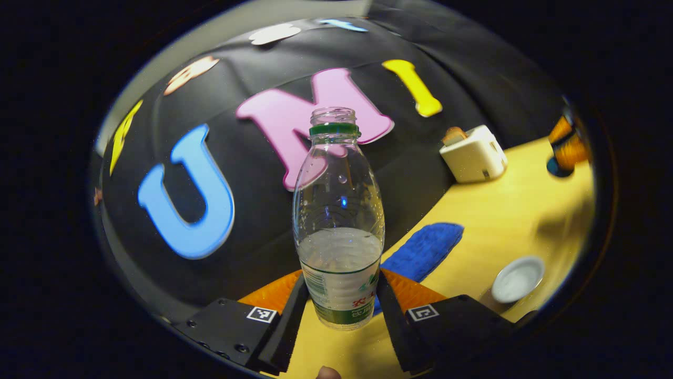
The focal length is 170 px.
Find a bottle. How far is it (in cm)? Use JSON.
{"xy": [337, 208], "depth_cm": 8.6}
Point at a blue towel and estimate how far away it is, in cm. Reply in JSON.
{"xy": [412, 262], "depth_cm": 32.6}
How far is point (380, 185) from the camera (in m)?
0.46
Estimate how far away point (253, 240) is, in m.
0.37
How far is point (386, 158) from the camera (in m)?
0.46
